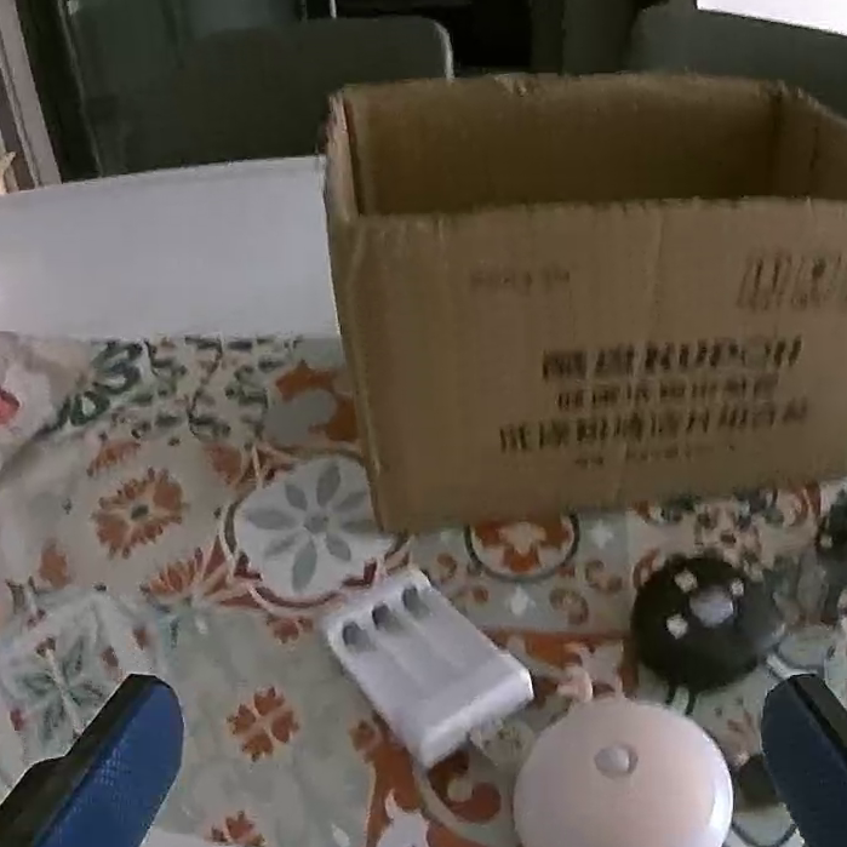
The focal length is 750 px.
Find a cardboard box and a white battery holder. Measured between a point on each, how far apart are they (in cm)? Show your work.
Cardboard box: at (597, 293), depth ≈ 23.9 cm
White battery holder: at (416, 654), depth ≈ 27.0 cm
Offset across the image ≈ 14.1 cm
Depth offset = 27.0 − 23.9 = 3.1 cm
Distance = √(offset across the image² + depth offset²) = √(14.1² + 3.1²) = 14.4 cm
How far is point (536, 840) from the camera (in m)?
0.21
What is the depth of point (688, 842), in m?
0.20
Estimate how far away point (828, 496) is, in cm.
33.3
